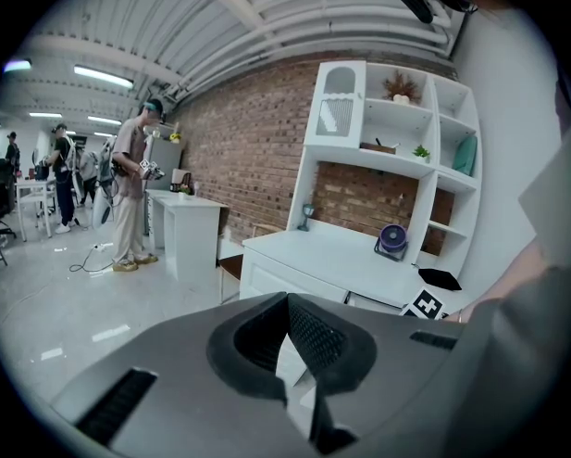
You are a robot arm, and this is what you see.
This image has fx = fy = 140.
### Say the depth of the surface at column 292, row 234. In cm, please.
78.2 cm

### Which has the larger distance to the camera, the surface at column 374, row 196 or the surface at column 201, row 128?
the surface at column 201, row 128

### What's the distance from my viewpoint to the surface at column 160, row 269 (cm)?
115.1 cm

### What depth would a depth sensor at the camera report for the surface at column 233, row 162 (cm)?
134.0 cm

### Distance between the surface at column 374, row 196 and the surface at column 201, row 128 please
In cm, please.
229.9 cm

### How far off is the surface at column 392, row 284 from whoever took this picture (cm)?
39.5 cm

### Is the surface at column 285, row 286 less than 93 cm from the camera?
yes

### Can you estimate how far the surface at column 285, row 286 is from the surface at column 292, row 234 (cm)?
37.0 cm

